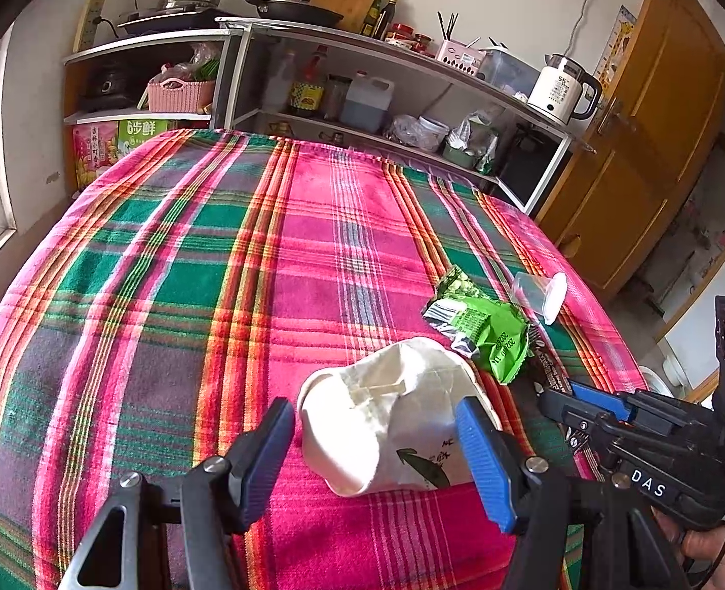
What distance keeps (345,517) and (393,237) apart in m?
0.211

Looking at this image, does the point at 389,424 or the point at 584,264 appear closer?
the point at 389,424

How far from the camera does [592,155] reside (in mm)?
826

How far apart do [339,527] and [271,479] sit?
3.7cm

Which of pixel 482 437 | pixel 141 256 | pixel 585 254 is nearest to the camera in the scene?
pixel 482 437

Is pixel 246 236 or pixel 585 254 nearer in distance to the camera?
pixel 246 236

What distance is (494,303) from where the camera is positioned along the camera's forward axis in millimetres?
183

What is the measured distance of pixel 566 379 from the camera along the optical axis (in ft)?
0.642

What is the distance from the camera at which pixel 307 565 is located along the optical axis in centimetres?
7.9

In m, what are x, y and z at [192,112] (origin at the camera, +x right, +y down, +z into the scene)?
(-0.490, -0.535, 0.688)

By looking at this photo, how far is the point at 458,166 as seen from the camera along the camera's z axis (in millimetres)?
1101

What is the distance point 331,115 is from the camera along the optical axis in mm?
1026

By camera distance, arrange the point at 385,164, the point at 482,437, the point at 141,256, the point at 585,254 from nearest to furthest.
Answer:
the point at 482,437
the point at 141,256
the point at 385,164
the point at 585,254

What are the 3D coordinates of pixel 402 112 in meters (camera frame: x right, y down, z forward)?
(0.151, -0.742, 1.101)

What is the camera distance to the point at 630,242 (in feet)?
3.506

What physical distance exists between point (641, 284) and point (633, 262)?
173.5 centimetres

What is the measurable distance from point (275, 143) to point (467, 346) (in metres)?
0.333

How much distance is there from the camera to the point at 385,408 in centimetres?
10.3

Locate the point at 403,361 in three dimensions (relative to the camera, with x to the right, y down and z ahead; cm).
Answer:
(1.7, 2.7, 12.3)

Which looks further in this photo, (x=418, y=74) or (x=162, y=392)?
(x=418, y=74)

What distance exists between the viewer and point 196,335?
137 millimetres

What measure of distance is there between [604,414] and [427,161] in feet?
3.818

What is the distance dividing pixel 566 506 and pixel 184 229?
243 mm
